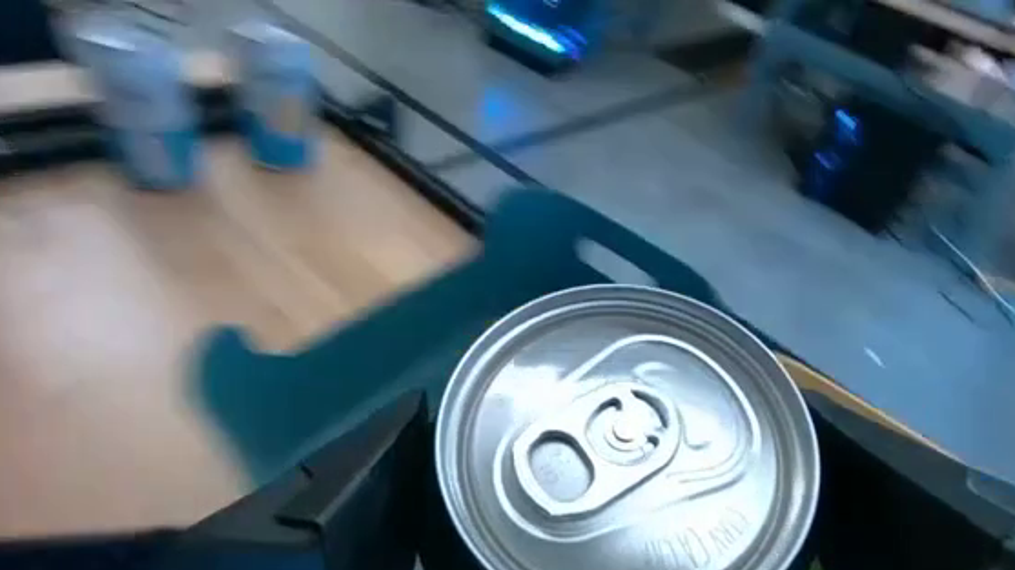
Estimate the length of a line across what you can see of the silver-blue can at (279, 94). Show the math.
Physical span ≈ 6.6 cm
Endpoints: (240, 99), (316, 90)
Span in the image = sqrt((316 - 240)^2 + (99 - 90)^2) = 77 px
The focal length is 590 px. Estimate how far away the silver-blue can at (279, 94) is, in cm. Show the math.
Depth = focal length * physical span / span in the image = 590 * 6.6 / 77 = 50.6 cm
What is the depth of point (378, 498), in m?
0.067
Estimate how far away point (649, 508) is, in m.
0.083
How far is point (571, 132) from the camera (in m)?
2.779
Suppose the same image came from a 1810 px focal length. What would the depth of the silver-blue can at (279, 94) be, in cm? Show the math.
Depth = focal length * physical span / span in the image = 1810 * 6.6 / 77 = 155.1 cm
